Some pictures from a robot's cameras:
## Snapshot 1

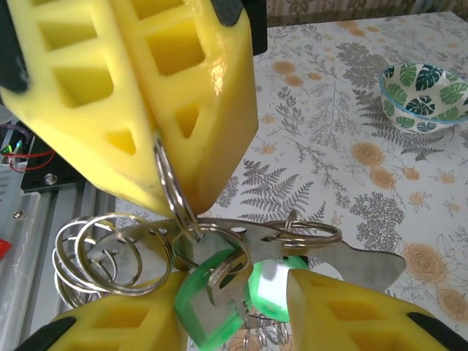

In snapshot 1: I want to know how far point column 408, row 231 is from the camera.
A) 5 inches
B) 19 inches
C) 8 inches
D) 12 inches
D
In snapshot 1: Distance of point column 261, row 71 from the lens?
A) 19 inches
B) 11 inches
A
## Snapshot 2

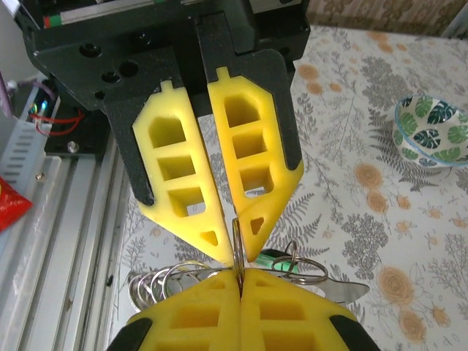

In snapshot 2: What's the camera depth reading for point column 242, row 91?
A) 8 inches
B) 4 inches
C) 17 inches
B
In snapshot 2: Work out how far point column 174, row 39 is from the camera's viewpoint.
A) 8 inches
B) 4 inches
B
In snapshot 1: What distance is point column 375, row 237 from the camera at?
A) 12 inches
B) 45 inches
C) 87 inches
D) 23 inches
A
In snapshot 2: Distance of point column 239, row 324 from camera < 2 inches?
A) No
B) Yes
A
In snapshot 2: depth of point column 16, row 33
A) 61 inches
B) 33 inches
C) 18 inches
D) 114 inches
C
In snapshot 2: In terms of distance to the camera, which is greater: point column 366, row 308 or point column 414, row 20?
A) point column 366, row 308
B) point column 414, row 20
B
